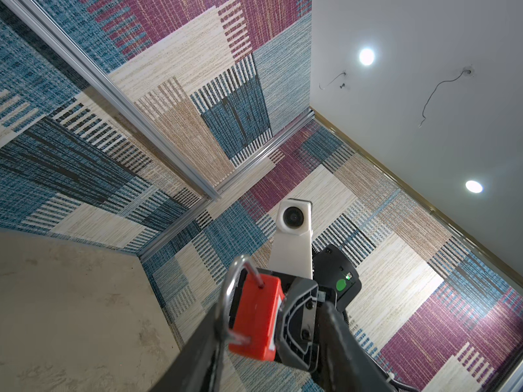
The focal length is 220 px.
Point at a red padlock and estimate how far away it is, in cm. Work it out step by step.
Position in the image: (261, 301)
Edges: (236, 312), (276, 319)
Span in pixels = √((276 − 236)² + (319 − 312)²) = 41 px
Physical span ≈ 2.3 cm
Distance = focal length × physical span ÷ span in pixels = 220 × 2.3 ÷ 41 = 12.3 cm
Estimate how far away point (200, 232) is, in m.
0.93
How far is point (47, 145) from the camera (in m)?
0.48
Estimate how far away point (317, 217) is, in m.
0.85
